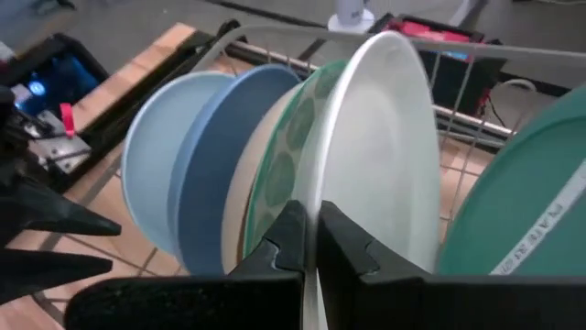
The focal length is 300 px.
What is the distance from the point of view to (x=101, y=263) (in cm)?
21.3

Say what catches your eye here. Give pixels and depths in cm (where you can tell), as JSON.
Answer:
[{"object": "teal-backed plate", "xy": [522, 202]}, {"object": "white plate", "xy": [385, 157], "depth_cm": 19.4}]

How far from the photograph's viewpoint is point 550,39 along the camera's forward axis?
1.498 metres

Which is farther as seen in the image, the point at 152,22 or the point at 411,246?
the point at 152,22

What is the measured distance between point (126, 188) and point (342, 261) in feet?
0.737

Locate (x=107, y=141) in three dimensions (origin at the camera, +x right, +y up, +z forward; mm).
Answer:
(-306, 37, 490)

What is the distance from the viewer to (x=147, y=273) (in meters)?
0.357

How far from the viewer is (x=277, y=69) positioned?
0.232 meters

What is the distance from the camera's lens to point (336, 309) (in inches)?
2.93

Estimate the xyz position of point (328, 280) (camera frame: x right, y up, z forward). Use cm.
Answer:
(1.0, -3.2, 8.1)

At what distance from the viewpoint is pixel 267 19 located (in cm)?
219.5

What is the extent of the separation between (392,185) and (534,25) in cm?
199.0

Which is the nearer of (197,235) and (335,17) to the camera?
(197,235)

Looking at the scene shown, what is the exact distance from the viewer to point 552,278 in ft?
0.118

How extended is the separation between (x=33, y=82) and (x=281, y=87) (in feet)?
6.396

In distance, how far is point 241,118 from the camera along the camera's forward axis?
0.684 ft

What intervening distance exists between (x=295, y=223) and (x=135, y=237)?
1.239 ft

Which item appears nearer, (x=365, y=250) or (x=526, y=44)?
(x=365, y=250)
